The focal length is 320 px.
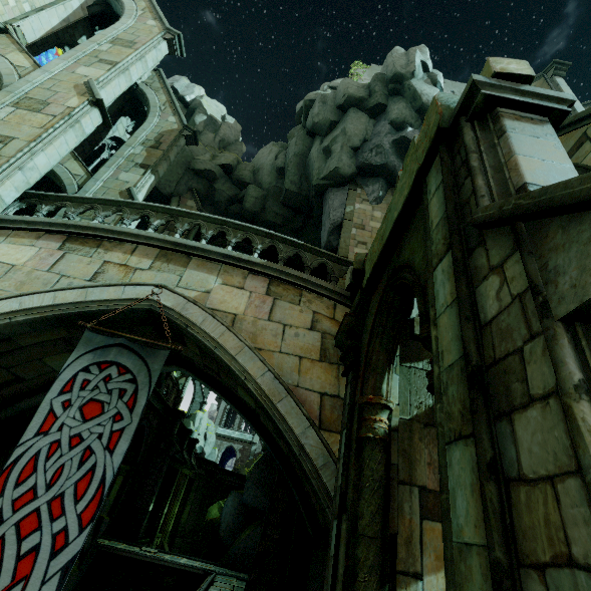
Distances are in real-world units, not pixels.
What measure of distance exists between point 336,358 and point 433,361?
4.25 m

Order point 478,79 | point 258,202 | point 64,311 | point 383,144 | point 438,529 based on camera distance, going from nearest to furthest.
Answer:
point 478,79
point 438,529
point 64,311
point 383,144
point 258,202

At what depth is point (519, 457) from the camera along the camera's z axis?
4.90 feet

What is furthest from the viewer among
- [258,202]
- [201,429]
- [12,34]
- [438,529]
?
[201,429]

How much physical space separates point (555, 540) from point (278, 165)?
25513 mm

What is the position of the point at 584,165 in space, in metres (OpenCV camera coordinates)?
(6.01, -2.72, 6.53)

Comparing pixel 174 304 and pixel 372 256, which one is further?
pixel 174 304

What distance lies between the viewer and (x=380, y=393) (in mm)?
4643

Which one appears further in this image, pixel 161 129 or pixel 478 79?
pixel 161 129

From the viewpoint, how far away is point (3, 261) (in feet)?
23.3

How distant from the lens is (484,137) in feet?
9.23

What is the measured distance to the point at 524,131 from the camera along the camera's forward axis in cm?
264

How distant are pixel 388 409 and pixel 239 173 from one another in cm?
2385

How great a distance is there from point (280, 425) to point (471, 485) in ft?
14.5

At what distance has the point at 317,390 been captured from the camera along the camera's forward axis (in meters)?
6.17

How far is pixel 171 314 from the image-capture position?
22.2 feet

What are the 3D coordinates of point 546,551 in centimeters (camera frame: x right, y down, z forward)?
(99, 100, 126)

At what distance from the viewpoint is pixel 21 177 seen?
26.9 feet

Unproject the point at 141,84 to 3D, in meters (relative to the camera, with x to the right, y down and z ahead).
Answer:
(-9.19, -12.63, 19.15)

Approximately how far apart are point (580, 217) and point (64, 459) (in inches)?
265

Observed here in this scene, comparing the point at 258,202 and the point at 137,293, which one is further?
the point at 258,202

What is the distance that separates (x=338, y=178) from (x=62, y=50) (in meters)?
14.8

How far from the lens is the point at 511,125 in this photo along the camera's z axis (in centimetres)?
268
